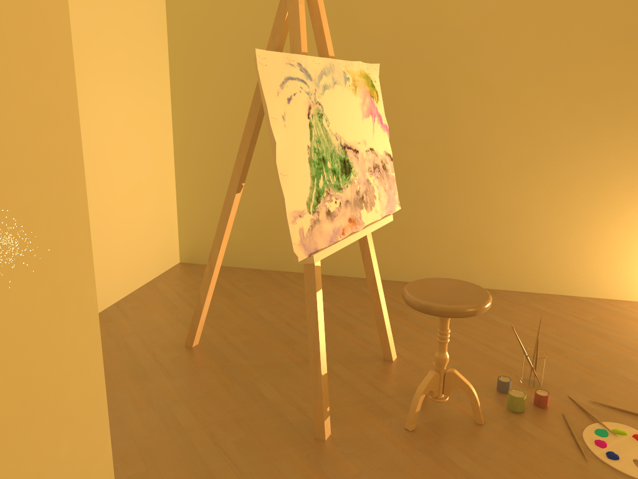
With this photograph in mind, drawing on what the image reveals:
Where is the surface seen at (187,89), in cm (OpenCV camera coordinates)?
(-95, -108, 396)

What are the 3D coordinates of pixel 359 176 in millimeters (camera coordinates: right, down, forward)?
(175, -275, 2406)

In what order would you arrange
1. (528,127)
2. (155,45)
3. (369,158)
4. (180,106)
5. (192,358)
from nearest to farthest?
(369,158)
(192,358)
(528,127)
(155,45)
(180,106)

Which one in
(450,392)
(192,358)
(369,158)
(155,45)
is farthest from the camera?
(155,45)

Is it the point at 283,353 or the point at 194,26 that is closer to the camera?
the point at 283,353

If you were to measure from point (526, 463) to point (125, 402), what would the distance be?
1.64 meters

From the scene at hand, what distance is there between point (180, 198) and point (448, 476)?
2931mm

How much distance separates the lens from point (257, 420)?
7.45 feet

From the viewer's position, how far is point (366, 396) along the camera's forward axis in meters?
2.46

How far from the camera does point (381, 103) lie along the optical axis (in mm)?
2701

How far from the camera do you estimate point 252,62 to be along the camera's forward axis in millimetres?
3810

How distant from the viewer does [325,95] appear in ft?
7.21

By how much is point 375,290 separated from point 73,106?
1.97 meters

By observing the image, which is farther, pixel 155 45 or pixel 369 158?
pixel 155 45

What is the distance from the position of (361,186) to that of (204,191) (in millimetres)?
2018

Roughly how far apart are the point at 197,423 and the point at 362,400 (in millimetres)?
711

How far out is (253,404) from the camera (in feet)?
7.82

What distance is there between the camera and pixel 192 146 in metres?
4.07

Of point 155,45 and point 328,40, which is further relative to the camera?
point 155,45

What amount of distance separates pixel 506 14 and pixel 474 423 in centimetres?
246

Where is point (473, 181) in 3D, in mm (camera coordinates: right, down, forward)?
(1027, -384, 3680)

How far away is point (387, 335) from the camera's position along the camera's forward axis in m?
2.73

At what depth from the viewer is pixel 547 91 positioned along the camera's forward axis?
11.3 feet
